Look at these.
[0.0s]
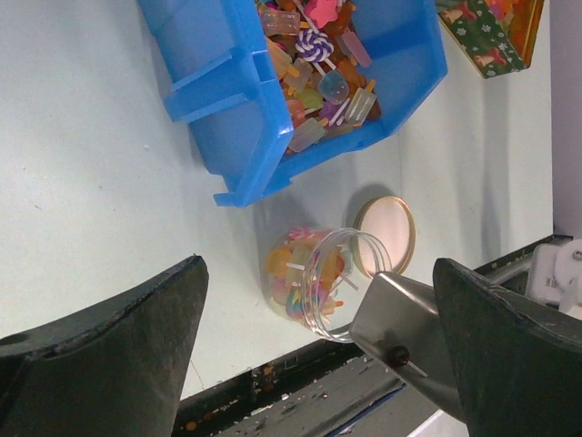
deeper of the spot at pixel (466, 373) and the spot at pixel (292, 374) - the spot at pixel (292, 374)
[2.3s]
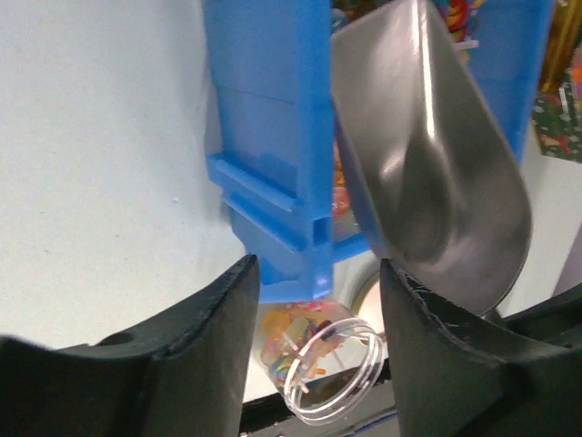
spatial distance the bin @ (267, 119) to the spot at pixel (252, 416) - 277 mm
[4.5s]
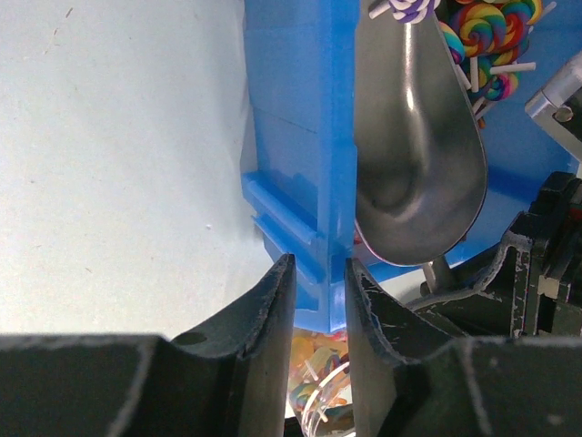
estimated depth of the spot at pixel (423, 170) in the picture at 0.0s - 429 mm
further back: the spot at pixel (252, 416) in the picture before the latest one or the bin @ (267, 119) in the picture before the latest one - the spot at pixel (252, 416) in the picture before the latest one
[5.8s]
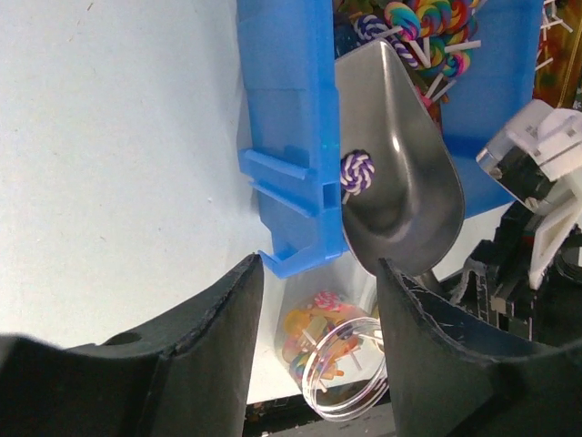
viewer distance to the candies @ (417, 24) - 217 mm
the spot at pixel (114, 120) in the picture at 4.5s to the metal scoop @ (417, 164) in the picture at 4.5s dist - 165 mm
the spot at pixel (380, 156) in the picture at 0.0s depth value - 385 mm
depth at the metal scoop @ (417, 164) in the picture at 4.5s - 226 mm
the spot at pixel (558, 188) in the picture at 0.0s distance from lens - 725 mm
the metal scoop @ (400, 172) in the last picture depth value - 245 mm
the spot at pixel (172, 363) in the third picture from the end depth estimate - 66 mm
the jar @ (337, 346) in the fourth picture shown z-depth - 298 mm
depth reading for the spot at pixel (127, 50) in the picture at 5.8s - 224 mm
